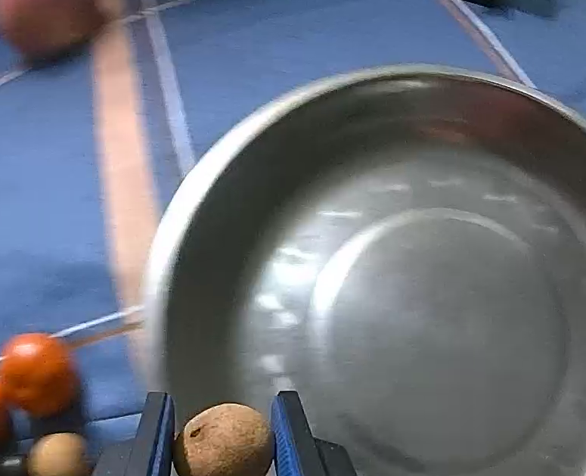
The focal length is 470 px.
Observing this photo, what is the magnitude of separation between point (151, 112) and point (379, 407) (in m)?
0.192

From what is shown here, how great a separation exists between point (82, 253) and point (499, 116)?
8.27 inches

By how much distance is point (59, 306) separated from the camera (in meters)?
0.197

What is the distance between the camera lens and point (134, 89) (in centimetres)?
25.6

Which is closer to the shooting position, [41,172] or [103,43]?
[41,172]

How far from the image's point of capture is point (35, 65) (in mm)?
288

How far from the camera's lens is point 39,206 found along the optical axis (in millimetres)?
225

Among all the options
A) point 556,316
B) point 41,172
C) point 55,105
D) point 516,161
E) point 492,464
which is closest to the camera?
point 492,464

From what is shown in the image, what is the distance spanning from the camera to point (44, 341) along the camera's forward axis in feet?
0.546

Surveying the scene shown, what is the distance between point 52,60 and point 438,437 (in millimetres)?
332

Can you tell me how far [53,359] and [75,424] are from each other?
3.3 centimetres

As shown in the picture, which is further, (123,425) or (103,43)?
(103,43)

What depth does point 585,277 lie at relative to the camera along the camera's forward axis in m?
0.181

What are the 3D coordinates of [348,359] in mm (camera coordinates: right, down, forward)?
(22, 47, 178)

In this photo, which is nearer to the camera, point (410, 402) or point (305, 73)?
point (410, 402)

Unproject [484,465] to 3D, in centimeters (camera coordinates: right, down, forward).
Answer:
(7.7, 8.4, 15.3)

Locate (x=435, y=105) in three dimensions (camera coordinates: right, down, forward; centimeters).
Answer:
(6.8, -6.2, 20.6)

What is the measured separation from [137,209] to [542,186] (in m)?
0.196

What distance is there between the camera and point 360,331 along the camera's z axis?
0.599 ft

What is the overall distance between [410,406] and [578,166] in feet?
0.440

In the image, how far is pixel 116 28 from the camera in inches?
11.49

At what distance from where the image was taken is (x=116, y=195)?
0.221 metres

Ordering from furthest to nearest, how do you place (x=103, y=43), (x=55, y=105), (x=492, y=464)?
(x=103, y=43) > (x=55, y=105) > (x=492, y=464)
